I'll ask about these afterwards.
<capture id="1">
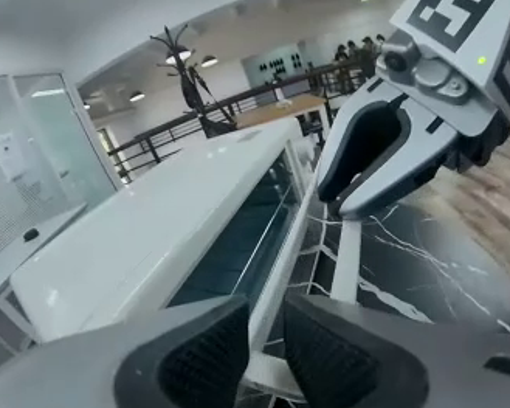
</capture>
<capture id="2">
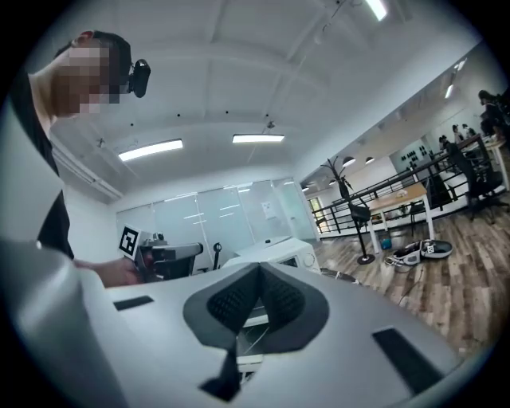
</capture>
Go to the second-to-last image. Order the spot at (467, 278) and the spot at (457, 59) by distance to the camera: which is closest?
the spot at (457, 59)
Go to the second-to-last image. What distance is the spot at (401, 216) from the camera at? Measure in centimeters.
roughly 46.9 cm
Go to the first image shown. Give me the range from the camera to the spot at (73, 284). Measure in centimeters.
roughly 14.9 cm
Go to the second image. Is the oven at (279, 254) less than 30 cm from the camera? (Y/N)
N
